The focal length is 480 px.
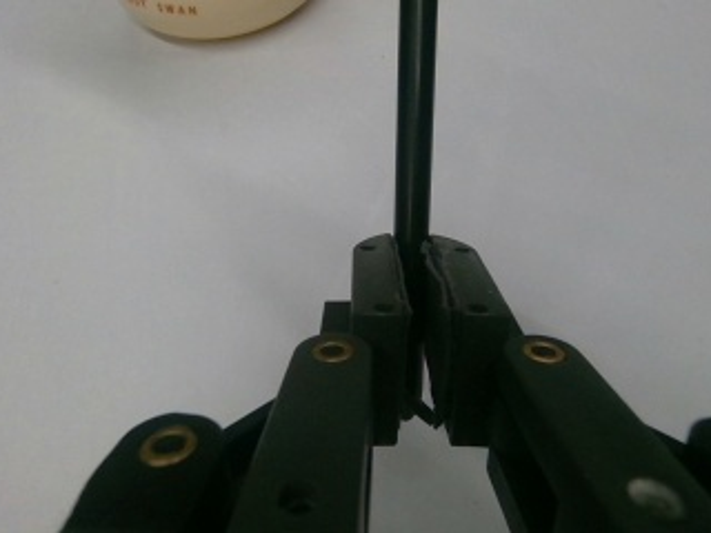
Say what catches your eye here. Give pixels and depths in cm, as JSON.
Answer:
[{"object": "stick", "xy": [416, 109], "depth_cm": 8.0}]

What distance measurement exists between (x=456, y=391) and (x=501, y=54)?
174 millimetres

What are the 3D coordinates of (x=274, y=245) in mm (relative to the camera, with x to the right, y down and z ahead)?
(-27, -7, 161)

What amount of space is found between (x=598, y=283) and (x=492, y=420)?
0.089 metres

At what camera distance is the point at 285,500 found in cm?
4.7

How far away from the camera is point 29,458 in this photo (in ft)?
0.433

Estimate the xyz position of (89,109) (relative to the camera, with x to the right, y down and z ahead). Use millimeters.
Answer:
(-111, -66, 206)

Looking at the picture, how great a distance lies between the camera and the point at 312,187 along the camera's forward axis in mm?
173

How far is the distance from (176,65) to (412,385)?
0.623ft

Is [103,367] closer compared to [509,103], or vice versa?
[103,367]

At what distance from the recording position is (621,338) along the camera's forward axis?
0.133 m

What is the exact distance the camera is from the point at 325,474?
0.161 feet

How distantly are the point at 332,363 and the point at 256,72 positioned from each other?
0.176 meters

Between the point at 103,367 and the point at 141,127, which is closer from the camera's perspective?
the point at 103,367

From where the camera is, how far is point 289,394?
0.061 meters

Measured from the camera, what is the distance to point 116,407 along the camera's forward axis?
13.7 centimetres

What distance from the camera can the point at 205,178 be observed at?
0.179 metres

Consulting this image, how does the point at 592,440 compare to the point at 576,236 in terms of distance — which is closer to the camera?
the point at 592,440
